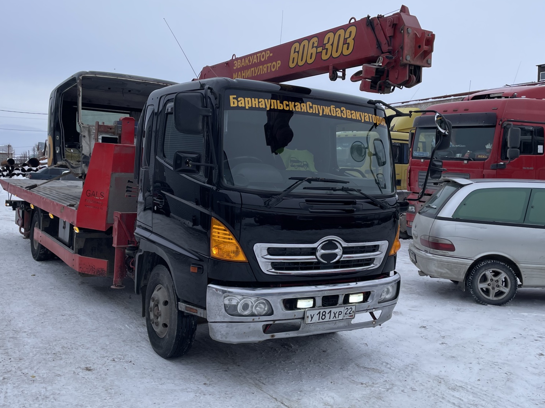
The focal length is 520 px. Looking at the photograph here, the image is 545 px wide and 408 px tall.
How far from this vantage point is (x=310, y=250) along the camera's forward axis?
400 centimetres

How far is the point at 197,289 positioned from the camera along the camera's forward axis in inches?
158

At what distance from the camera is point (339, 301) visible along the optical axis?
4.18 meters

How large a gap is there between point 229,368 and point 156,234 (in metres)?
1.35

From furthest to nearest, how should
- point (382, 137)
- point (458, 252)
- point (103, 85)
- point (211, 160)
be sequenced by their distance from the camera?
point (103, 85) > point (458, 252) > point (382, 137) > point (211, 160)

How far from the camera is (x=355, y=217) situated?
420 cm

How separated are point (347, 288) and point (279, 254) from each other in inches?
26.9

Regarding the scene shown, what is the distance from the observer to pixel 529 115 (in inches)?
381

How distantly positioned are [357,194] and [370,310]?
3.22ft

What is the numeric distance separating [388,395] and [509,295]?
3.24 m

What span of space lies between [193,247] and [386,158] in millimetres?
1991

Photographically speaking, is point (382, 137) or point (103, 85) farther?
point (103, 85)

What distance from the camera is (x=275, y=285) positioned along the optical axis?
3.99 m

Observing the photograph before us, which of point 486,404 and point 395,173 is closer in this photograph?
point 486,404

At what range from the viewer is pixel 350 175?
14.6 ft

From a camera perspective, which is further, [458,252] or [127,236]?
[458,252]

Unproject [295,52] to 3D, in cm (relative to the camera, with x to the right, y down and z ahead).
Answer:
(29, -190, 638)

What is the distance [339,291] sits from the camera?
414 cm

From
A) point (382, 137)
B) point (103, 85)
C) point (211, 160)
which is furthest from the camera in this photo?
point (103, 85)

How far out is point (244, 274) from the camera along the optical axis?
12.6 ft

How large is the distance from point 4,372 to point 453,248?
17.0 ft

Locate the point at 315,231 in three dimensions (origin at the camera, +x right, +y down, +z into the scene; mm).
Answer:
(329, 207, 3987)

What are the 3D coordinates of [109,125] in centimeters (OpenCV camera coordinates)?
(-306, -148, 953)
